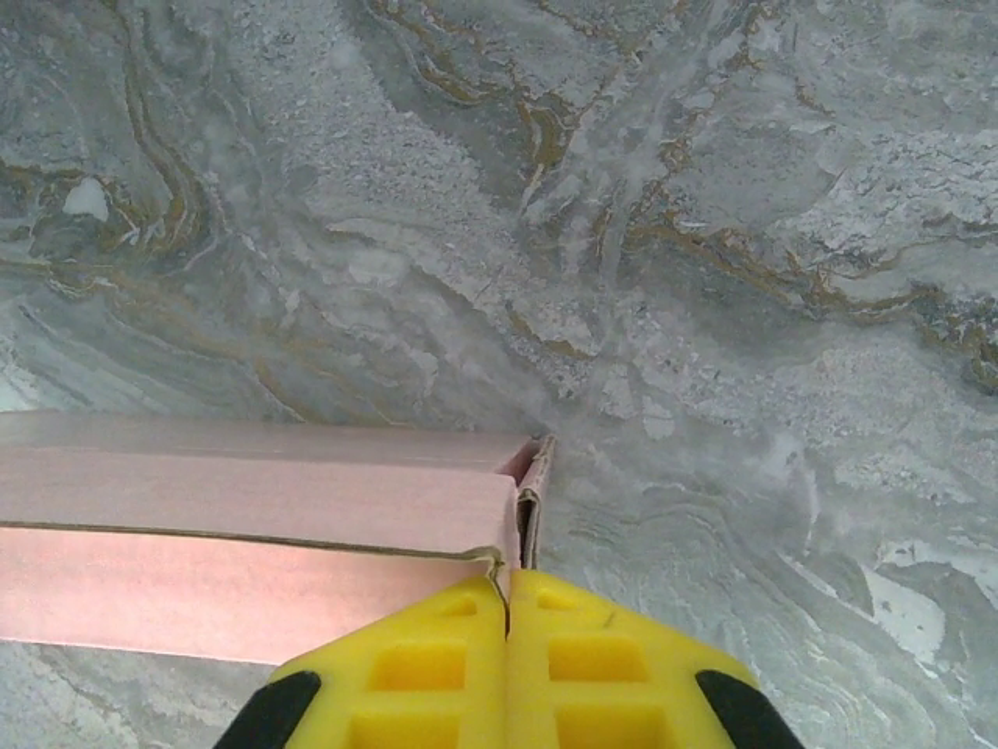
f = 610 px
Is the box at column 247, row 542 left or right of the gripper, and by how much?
4.2 centimetres left

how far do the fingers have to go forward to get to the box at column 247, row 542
0.8 centimetres

